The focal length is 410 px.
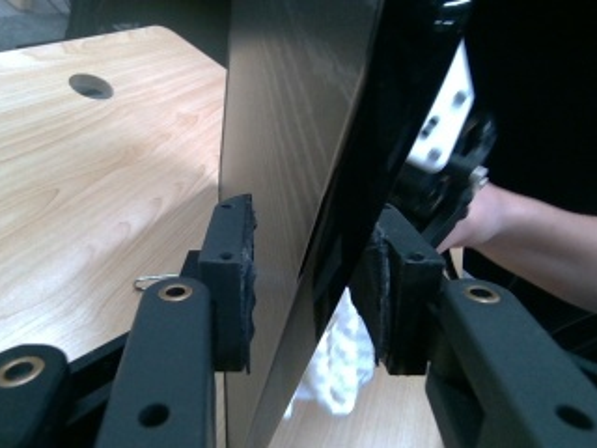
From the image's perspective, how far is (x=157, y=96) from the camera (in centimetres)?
50.1

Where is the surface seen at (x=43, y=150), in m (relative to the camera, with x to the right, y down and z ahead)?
(-0.235, -0.068, 0.352)

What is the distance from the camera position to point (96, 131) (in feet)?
1.320

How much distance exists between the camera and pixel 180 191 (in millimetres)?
407

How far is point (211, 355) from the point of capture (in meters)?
0.064

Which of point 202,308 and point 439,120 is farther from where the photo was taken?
point 439,120

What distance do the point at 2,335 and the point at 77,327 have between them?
4.4 centimetres

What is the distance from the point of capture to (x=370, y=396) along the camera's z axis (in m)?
0.356

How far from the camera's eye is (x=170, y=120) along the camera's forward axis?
1.576ft

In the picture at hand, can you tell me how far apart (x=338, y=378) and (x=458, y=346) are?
0.195 metres

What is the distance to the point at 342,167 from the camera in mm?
67

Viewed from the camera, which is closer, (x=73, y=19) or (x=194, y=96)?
(x=194, y=96)

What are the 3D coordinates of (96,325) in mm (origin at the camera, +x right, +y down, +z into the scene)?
(-143, 72, 274)

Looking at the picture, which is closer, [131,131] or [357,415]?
[357,415]

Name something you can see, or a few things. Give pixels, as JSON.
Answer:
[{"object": "board", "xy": [286, 168]}]

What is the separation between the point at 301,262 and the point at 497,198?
0.854 ft

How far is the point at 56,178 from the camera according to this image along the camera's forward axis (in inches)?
13.33

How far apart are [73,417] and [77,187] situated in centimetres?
33.4
